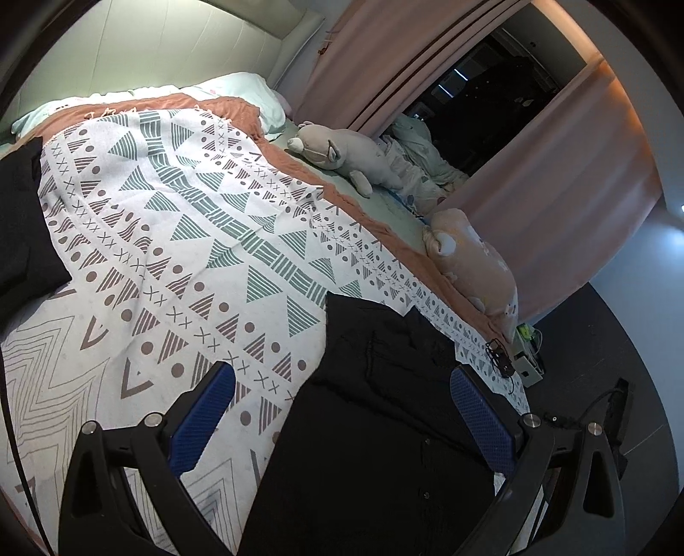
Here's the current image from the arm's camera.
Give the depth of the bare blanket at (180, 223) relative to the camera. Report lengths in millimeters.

357 millimetres

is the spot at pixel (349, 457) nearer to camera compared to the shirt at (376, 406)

yes

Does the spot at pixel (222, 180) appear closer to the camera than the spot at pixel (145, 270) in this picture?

no

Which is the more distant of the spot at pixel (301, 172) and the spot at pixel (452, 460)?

the spot at pixel (301, 172)

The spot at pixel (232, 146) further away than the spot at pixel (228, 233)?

yes

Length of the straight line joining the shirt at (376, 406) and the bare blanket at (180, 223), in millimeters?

420 millimetres

